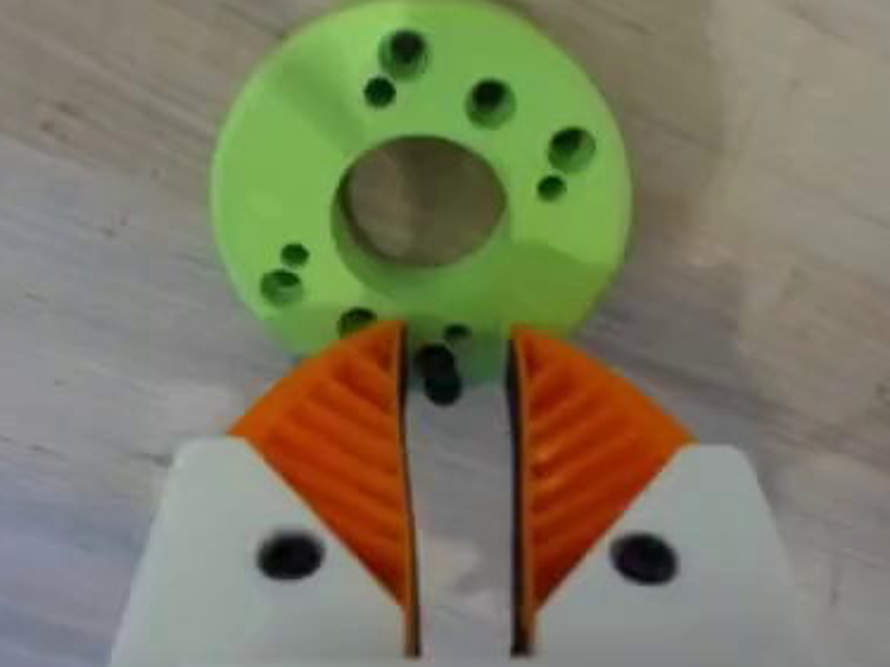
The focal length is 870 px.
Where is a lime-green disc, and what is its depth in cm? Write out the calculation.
Position in the image: (426, 65)
Edges: (217, 150), (631, 209)
Size in pixels = sqrt((631 - 217)^2 + (209 - 150)^2) = 418 px
True size ≈ 8.6 cm
Depth = focal length * true size / size in pixels = 870 * 8.6 / 418 = 17.9 cm
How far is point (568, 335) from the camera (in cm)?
20.8
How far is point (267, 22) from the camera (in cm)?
18.0
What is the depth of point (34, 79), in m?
0.183
